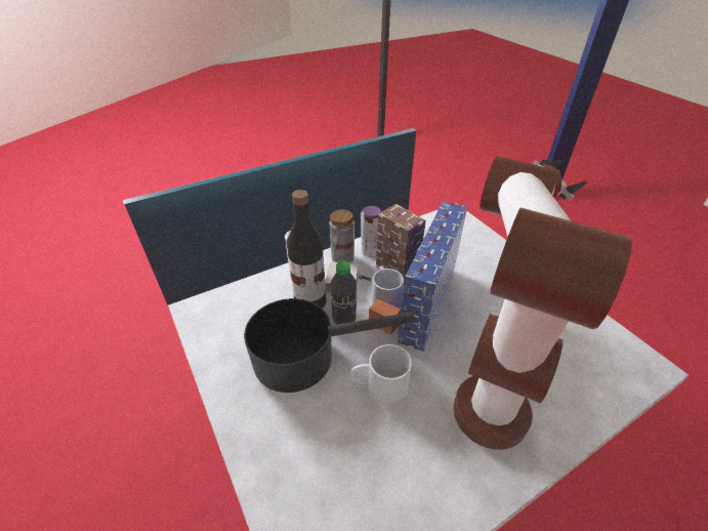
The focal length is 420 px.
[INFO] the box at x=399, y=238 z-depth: 39 in.
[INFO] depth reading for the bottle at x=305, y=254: 35 in.
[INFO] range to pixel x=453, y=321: 39 in.
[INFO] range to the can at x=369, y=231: 43 in.
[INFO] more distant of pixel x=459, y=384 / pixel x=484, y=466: Pixel x=459, y=384.
